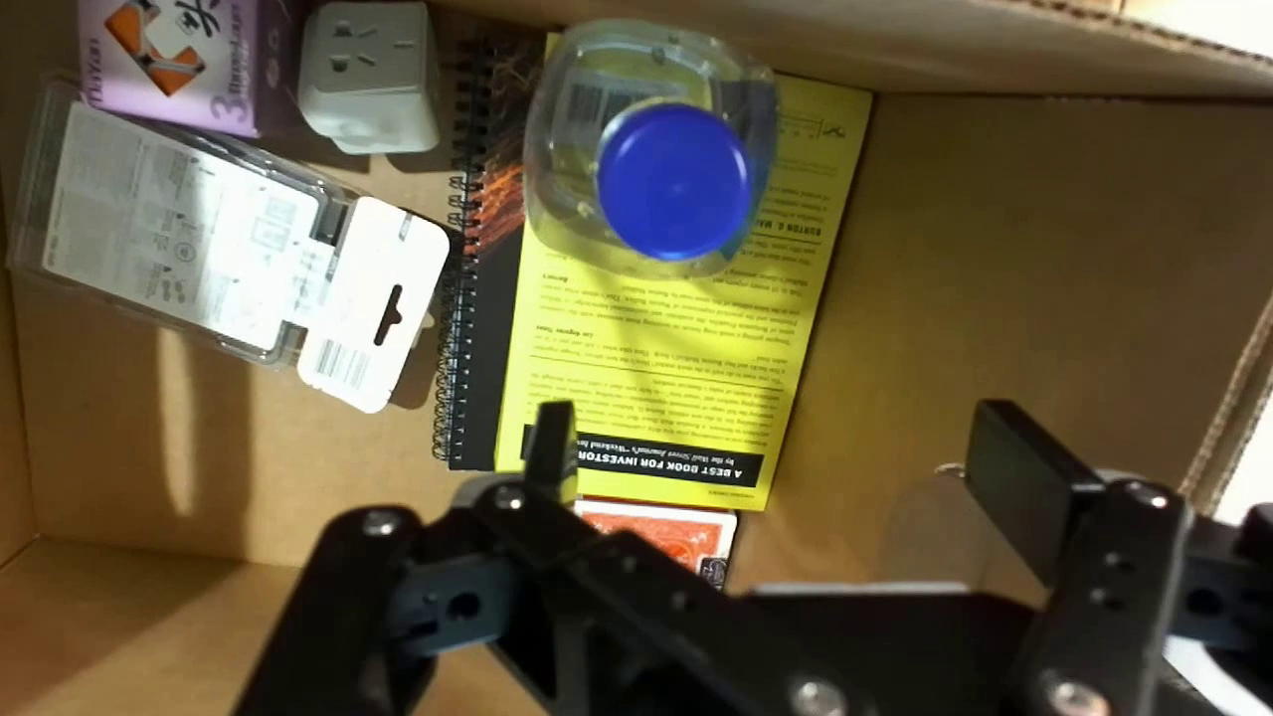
Moving straight from the camera at a steady speed, which of the white plug adapter located at (368, 75) or the blue cap located at (675, 183) would be reached later? Answer: The white plug adapter
If the left and right halves of the photo were swapped, would the part of the purple carton located at (179, 61) end up in the left half? Answer: No
Does hugging the left side of the frame give less or more clearance from the purple carton located at (179, 61) than hugging the right side? Answer: Less
Suppose the picture is mirrored left-to-right. Is the white plug adapter located at (368, 75) then to the right or left of the red card deck located at (666, 527)? Answer: Right
If a grayscale depth render shows close things white and distant things black, which would be whiter, the blue cap located at (675, 183) or the white plug adapter located at (368, 75)? Answer: The blue cap
Making a two-panel strip of the blue cap located at (675, 183) and the white plug adapter located at (368, 75) arranged as they are in the photo, which panel goes on the right, the blue cap located at (675, 183) or the white plug adapter located at (368, 75)? Answer: The blue cap
